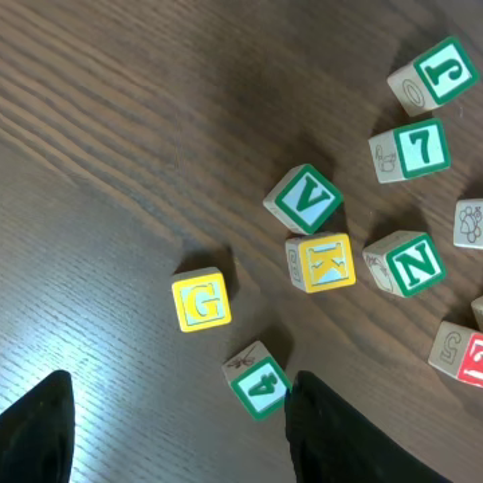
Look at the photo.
[request] Can you tell whether the yellow-topped cube located at x=199, y=293 is broader than 0.6 in? Return a boolean.
[reply] true
[request] Along the viewing direction, how far away is the yellow-topped cube located at x=199, y=293, in inches?
[reply] 9.9 in
